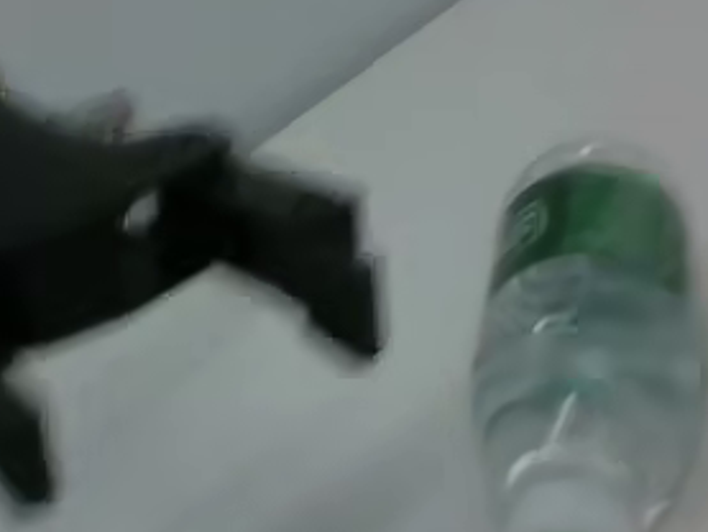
Of pixel (650, 410) and pixel (458, 246), which sits deeper in the scene?
Answer: pixel (458, 246)
Give me the range from the camera to pixel (1, 26).
Answer: approx. 81.4 centimetres
Who's closer to the camera, pixel (290, 326) or pixel (497, 6)?
Answer: pixel (290, 326)
What's the range from the camera to pixel (85, 313)?
Answer: approx. 37.3 centimetres
Estimate depth: pixel (530, 446).
Answer: approx. 39.3 centimetres
